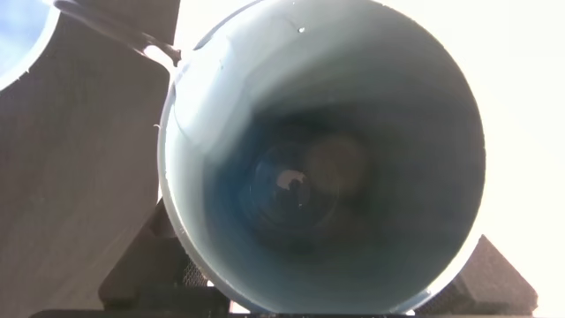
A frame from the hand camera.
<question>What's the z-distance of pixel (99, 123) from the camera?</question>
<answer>~11.1 in</answer>
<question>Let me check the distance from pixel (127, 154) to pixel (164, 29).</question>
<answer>~5.6 in</answer>
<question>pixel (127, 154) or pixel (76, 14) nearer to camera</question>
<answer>Pixel (76, 14)</answer>
